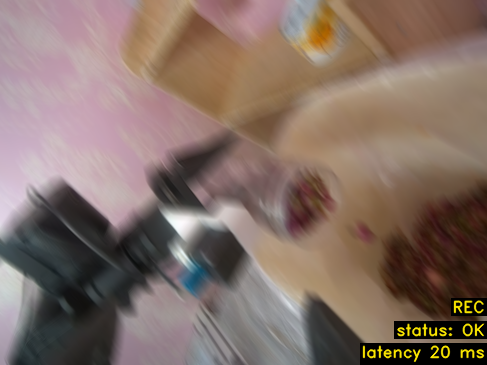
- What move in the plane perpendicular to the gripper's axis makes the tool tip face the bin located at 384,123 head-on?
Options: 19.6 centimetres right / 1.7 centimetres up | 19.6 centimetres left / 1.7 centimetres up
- 19.6 centimetres right / 1.7 centimetres up
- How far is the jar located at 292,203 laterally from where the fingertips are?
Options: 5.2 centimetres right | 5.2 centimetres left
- 5.2 centimetres right
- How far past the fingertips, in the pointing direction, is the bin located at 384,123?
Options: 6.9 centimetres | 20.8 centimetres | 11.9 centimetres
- 20.8 centimetres
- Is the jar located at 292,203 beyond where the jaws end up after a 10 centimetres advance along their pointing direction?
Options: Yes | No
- No
